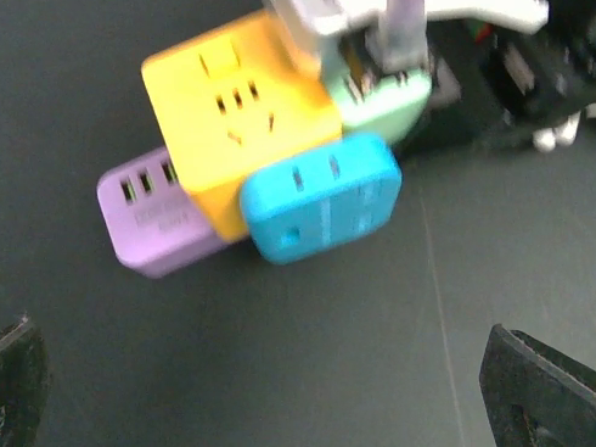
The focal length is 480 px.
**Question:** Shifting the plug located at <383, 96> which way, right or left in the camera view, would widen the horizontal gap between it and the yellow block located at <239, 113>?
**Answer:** Right.

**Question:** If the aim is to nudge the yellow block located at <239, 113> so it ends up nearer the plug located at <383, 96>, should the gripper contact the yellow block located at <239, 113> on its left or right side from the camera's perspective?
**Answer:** Left.

